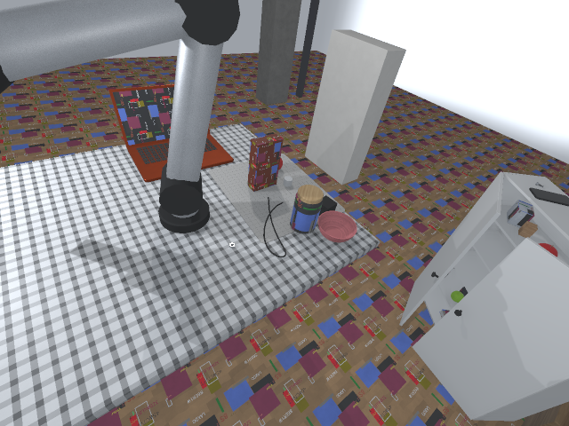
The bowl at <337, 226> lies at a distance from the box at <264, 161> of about 30.5 centimeters.
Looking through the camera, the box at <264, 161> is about 89.9 centimeters away.
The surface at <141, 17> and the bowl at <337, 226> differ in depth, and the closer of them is the surface at <141, 17>.
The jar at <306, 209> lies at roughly 77.2 centimeters from the camera.
